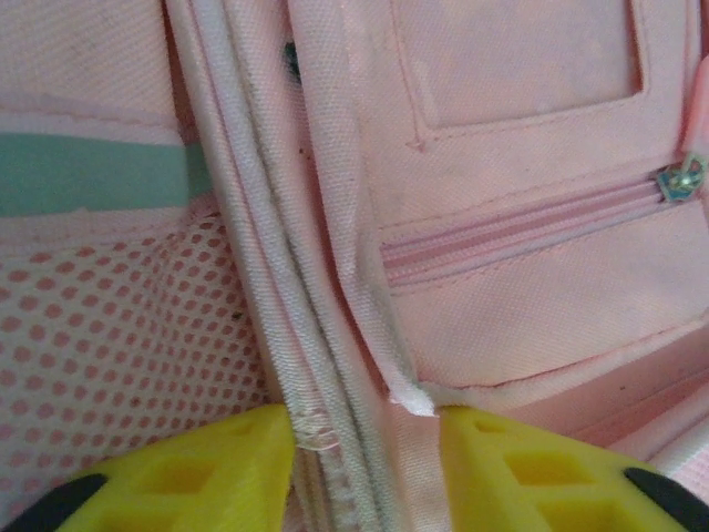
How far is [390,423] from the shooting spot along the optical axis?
90mm

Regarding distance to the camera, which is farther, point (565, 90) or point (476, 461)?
point (565, 90)

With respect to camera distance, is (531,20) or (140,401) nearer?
(140,401)

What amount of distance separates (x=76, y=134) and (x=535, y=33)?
10.1 cm

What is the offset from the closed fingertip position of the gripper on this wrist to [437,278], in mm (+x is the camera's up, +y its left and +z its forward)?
(32, -16, 2)

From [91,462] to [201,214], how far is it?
4.3 centimetres

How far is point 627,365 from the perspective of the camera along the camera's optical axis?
119 millimetres

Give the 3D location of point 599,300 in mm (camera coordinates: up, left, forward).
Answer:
(-9, -64, 113)

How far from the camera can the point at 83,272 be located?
6.4 centimetres

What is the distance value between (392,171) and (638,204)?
0.261ft

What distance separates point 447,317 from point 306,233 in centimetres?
3.9

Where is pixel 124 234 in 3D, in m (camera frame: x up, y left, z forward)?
(0.005, 0.036, 0.068)

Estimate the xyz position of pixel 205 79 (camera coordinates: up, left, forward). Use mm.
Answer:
(30, 24, 69)

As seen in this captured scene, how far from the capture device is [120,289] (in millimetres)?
68

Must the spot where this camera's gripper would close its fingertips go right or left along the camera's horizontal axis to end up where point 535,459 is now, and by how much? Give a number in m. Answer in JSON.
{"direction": "right", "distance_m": 0.028}

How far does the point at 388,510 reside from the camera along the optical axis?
0.09 meters

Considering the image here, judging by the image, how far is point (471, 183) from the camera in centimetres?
9.7

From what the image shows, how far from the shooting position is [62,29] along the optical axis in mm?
62

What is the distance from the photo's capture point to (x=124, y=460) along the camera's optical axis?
68mm

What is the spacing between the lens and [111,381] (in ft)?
0.22

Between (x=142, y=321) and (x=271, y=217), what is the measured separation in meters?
0.03

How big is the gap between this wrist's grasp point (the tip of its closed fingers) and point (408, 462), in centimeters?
1.4

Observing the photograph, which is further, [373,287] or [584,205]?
[584,205]

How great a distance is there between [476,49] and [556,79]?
2.5cm

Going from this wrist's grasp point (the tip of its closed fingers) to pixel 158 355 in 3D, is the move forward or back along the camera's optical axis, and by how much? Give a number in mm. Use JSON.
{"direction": "back", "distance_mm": 21}
